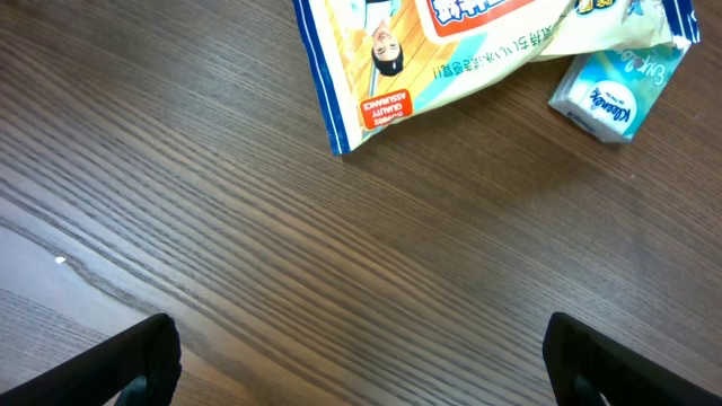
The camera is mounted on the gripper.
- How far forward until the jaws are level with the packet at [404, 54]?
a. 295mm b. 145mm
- b
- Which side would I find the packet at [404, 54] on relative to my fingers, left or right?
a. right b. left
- a
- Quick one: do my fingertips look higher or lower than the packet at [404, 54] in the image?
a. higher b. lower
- b
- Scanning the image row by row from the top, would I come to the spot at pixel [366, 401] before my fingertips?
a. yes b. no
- b
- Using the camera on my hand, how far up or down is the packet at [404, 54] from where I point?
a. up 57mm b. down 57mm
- a
